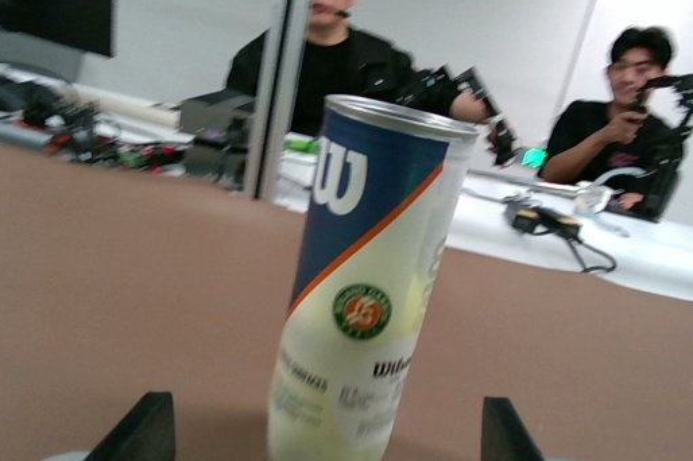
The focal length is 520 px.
> up/down in my cam frame to face the can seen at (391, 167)
up
> How far left or right of the fingertips is the can?
right by 2.3 centimetres
> Would the hand remain short of the can following a 5 centimetres forward move along its axis? (yes/no)
yes
